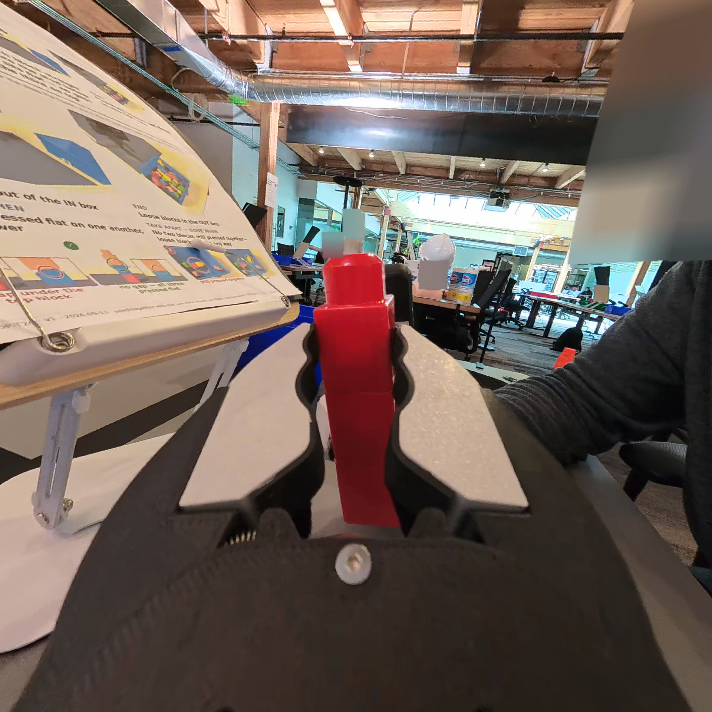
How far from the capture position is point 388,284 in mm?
252

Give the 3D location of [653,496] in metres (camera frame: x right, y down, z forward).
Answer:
(1.644, 0.775, 1.650)

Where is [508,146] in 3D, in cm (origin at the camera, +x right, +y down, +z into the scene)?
(189.1, -259.2, 369.3)

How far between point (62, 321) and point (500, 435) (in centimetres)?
18.2

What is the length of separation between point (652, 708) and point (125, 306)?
222 millimetres

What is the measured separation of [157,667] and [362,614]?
27 millimetres

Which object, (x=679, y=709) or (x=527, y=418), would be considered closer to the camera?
(x=679, y=709)

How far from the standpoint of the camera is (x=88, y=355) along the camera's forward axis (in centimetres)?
14.1

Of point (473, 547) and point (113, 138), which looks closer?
point (473, 547)

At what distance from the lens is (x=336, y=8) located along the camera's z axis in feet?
8.947

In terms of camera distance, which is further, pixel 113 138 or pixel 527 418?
pixel 527 418

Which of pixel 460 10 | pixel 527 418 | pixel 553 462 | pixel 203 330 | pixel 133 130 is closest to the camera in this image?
pixel 553 462

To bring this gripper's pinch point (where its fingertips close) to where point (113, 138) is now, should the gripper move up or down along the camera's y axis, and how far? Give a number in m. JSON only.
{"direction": "up", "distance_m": 0.171}

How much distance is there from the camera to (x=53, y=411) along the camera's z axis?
17.9 cm

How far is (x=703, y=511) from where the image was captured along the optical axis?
30.8 cm

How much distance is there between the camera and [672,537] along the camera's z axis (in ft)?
4.510

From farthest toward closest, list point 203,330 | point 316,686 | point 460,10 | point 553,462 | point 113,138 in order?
point 460,10 > point 113,138 > point 203,330 > point 553,462 > point 316,686

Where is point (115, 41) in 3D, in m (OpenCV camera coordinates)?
(-2.958, -3.876, 3.680)

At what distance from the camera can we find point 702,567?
14.22 inches

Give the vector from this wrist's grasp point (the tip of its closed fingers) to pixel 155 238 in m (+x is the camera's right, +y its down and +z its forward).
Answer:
(-0.155, -0.080, 0.088)

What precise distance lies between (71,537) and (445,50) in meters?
4.824

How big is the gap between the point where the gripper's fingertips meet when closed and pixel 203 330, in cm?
12.4

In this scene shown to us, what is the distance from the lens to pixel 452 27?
3.201m

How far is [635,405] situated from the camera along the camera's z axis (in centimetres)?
37.1

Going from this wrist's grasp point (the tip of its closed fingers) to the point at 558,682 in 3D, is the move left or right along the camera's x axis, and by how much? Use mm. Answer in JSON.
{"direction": "right", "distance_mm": 26}

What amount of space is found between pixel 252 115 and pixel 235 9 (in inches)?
61.51
